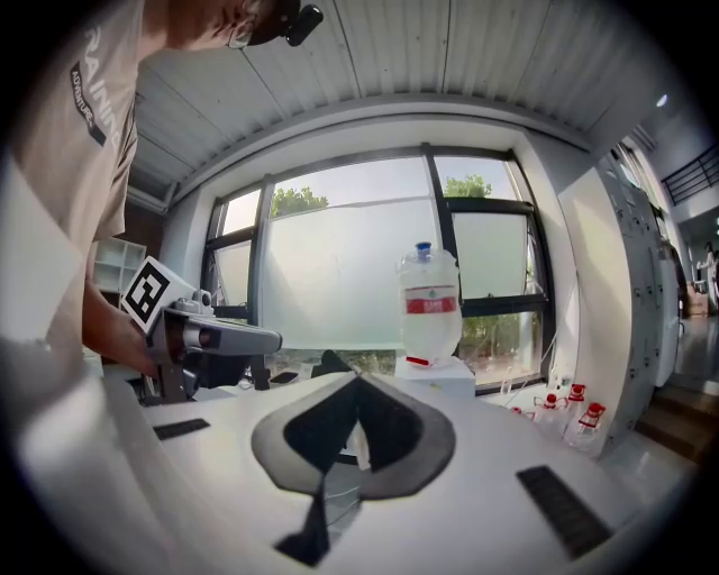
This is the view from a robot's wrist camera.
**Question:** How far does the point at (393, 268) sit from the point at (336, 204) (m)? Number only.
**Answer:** 0.79

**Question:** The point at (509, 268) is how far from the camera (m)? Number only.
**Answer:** 1.12

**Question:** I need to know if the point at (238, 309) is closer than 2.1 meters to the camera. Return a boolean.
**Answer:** true

